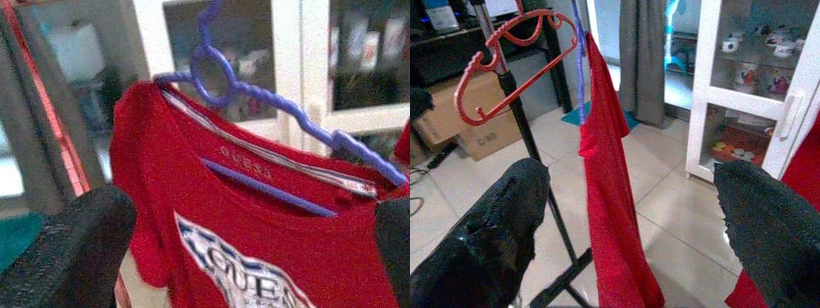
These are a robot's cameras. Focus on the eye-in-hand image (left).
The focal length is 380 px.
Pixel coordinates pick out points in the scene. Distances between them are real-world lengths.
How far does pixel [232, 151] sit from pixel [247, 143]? approx. 19 millimeters
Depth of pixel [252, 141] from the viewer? approx. 274 millimeters
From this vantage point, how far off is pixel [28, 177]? approx. 1287 millimeters
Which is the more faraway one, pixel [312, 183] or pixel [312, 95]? pixel [312, 95]
